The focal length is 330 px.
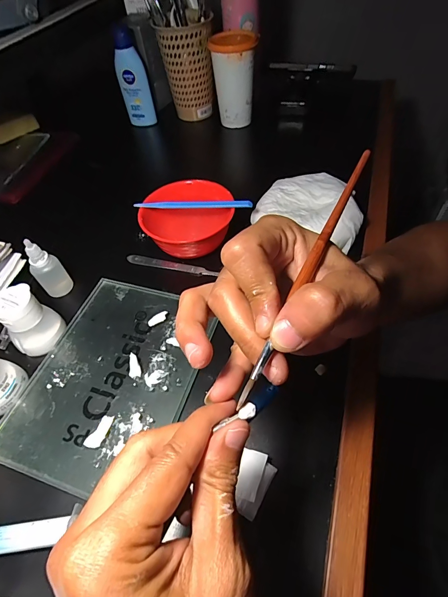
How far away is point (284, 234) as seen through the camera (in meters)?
0.185

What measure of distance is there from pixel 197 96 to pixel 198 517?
25.09 inches

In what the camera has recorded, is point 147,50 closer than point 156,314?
No

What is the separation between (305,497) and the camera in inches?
9.84

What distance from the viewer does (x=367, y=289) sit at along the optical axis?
6.30 inches

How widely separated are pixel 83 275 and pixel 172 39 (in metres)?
0.405

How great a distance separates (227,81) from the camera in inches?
21.17

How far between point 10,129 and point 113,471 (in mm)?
688

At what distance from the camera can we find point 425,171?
983 mm

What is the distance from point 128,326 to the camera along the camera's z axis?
351 millimetres

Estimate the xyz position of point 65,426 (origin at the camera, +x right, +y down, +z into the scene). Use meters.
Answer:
(-0.139, 0.112, 0.292)

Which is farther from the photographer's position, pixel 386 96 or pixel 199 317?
pixel 386 96

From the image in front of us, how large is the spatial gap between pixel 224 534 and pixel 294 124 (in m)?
0.635

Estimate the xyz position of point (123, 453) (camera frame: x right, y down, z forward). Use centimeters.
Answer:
(-4.8, 7.4, 15.9)

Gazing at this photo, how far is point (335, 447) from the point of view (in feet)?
0.872

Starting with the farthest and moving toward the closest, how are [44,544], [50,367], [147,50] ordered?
1. [147,50]
2. [50,367]
3. [44,544]

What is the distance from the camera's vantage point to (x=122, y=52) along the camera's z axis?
21.30 inches

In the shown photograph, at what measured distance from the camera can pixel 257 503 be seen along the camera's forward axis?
24.2cm

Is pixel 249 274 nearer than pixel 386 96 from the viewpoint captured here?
Yes

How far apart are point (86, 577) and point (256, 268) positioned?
136 mm

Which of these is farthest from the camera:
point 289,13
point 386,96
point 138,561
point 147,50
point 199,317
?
point 289,13

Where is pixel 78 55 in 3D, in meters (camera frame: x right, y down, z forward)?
(-0.259, -0.433, 0.595)

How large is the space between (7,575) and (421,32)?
46.10 inches
